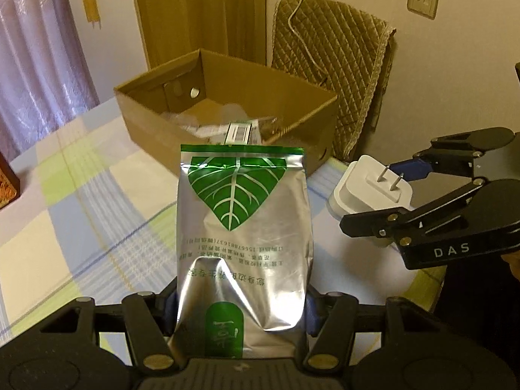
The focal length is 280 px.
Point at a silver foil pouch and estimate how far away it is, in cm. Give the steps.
Pixel: (245, 245)
Edges: (177, 249), (312, 257)
Apparent span = sqrt((312 - 177)^2 + (257 - 249)^2) = 135 px
Actual span: about 6.4 cm
Depth = focal length * actual span / apparent span = 280 * 6.4 / 135 = 13.3 cm
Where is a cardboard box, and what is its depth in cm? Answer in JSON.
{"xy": [201, 81], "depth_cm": 58.2}
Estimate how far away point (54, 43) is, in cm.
98.9
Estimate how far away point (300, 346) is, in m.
0.114
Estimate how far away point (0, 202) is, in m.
0.433
